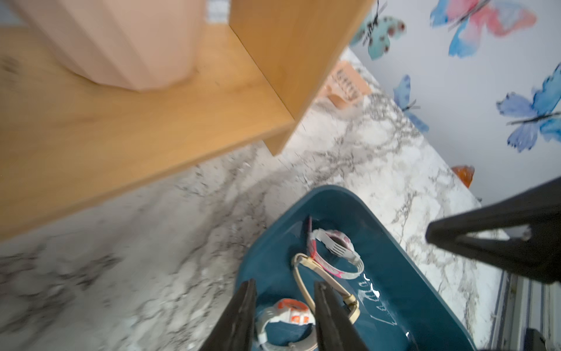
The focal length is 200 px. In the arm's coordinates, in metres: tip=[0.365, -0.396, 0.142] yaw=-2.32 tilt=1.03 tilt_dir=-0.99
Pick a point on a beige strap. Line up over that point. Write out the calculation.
Beige strap: pixel (301, 259)
Where the gripper would land: (238, 294)
Gap right in the picture: about 0.062 m
Gap up in the picture: about 0.032 m
Picture right, in the arm's axes = (cos(yaw), sin(yaw)) = (cos(-2.32), sin(-2.32)) = (-0.681, -0.732)
Picture up, in the arm's axes = (-sin(yaw), cos(yaw)) = (0.732, -0.681)
Move = gap right * picture right + gap up * picture up = 0.062 * (-0.681, -0.732) + 0.032 * (0.732, -0.681) = (-0.019, -0.067) m
New position = tip + move = (0.365, -0.396) + (-0.019, -0.067) = (0.346, -0.463) m
Distance to move = sqrt((-0.019)^2 + (-0.067)^2) = 0.070 m
Already lined up (within 0.02 m)? 0.070 >= 0.02, so no
